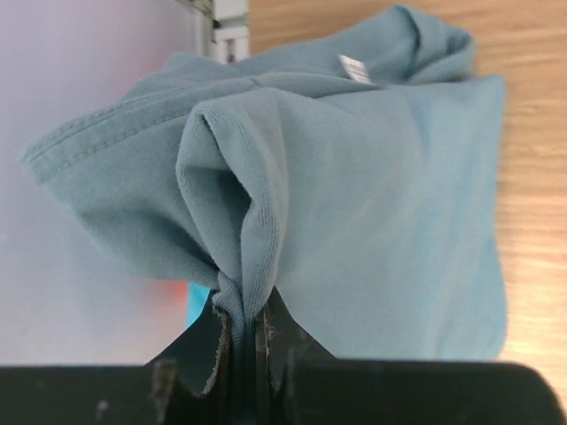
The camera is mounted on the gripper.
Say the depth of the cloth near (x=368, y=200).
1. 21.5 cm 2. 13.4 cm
1.

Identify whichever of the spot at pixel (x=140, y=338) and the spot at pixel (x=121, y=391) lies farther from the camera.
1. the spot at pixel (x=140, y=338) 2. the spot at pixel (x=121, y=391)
1.

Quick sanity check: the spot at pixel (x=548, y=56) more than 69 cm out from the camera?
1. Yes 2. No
2.

